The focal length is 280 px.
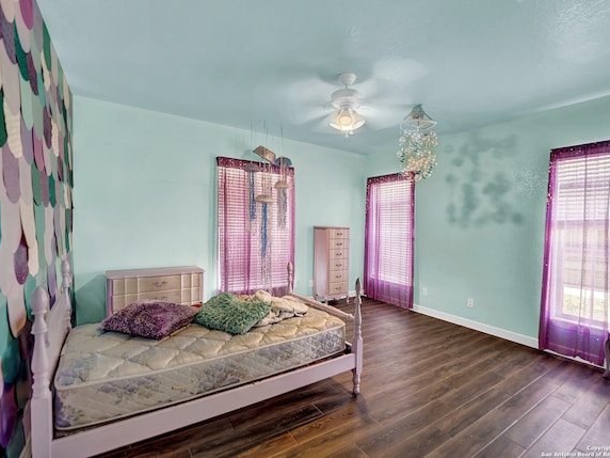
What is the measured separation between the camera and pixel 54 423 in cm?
131

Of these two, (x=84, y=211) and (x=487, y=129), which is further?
(x=487, y=129)

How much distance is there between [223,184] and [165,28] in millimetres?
2017

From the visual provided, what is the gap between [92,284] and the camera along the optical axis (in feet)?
9.66

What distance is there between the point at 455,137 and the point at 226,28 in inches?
135

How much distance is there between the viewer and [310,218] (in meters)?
4.66

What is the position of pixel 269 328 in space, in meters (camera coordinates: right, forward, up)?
(-0.28, 2.11, -0.76)

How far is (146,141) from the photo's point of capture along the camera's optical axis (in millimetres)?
3197

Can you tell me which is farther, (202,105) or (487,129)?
(487,129)

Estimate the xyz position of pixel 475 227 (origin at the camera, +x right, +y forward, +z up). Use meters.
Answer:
(2.25, 3.82, 0.01)

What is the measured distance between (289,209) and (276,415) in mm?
2865

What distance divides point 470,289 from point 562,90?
240cm

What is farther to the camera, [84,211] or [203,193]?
[203,193]

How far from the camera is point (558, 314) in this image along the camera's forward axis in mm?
3151

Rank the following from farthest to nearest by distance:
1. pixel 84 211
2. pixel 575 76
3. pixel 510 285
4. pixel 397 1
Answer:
1. pixel 510 285
2. pixel 84 211
3. pixel 575 76
4. pixel 397 1

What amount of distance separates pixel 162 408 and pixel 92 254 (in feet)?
7.23

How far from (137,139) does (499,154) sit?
4382mm

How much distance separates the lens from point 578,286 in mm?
3004

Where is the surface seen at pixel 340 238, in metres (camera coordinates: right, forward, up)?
(0.57, 4.55, -0.16)

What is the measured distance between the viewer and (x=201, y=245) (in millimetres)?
3611

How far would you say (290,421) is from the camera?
6.36 ft

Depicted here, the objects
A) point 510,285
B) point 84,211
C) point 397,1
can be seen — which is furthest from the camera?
point 510,285

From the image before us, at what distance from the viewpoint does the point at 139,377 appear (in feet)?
4.88
